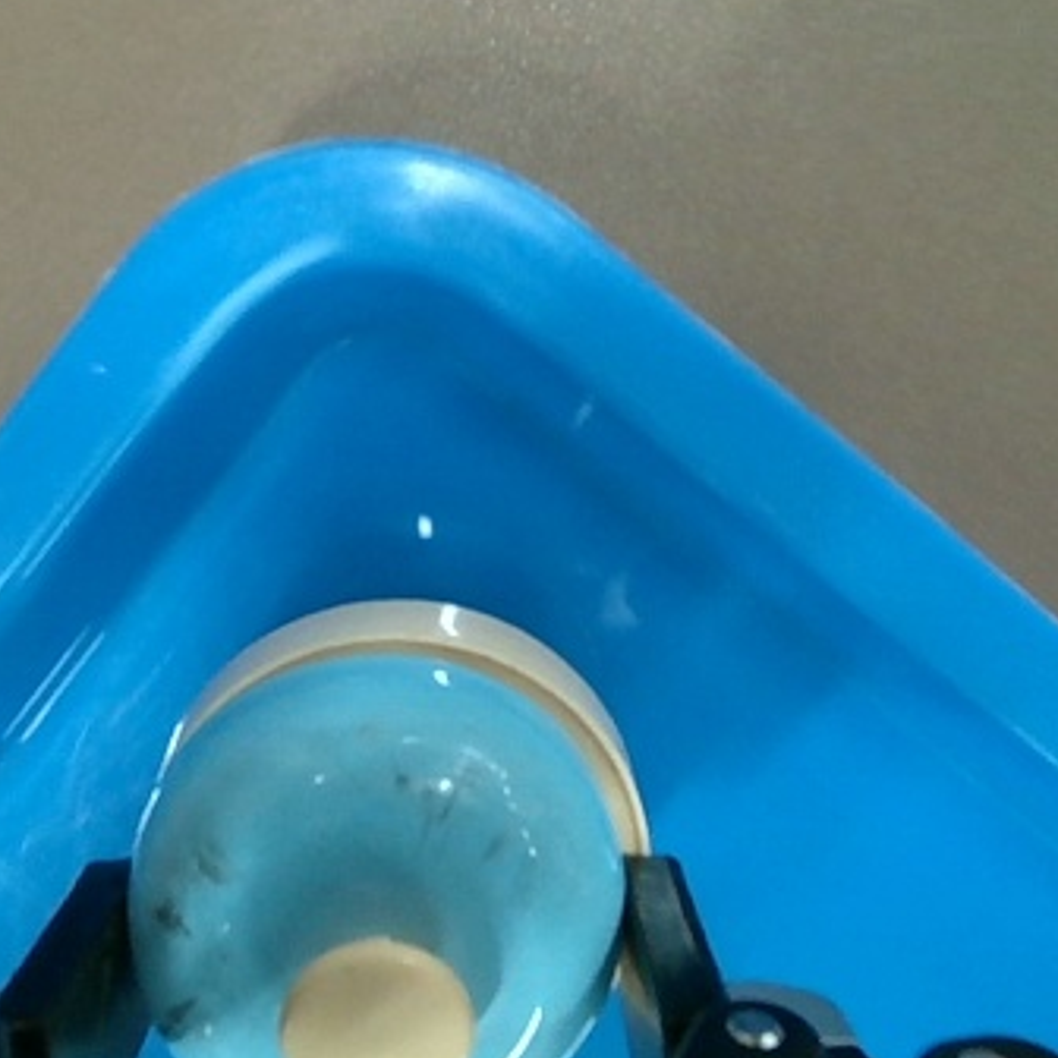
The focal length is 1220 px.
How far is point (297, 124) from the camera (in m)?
0.17
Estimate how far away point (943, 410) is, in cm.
17.5
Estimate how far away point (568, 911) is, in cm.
12.8
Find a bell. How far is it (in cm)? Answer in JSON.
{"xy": [395, 889], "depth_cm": 12.1}
